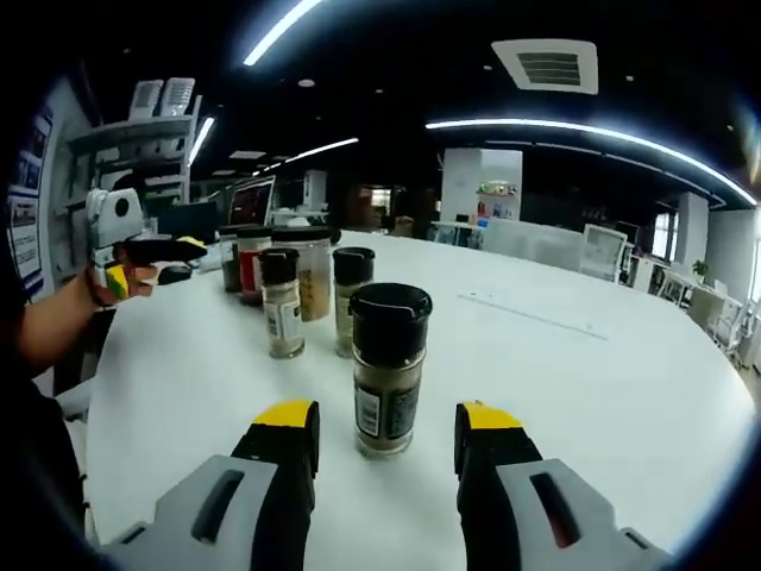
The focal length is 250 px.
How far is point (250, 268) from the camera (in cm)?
34.1
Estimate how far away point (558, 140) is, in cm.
320.3
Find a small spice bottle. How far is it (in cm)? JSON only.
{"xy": [278, 262], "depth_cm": 21.4}
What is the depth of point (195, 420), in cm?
13.7
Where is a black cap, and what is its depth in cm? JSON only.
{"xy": [389, 312], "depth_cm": 10.9}
